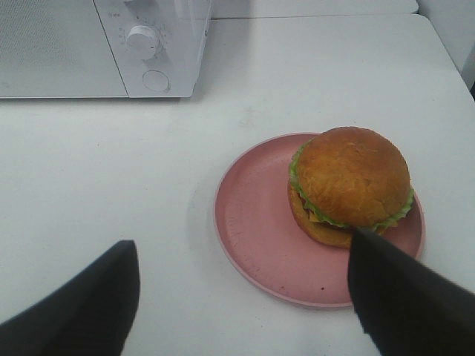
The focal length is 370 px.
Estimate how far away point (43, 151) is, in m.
0.50
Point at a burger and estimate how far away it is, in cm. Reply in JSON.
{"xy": [349, 186], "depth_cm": 32.4}
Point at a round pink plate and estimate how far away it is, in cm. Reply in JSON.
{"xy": [252, 223], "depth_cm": 40.8}
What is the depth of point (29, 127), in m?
0.53
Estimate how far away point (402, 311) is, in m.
0.09
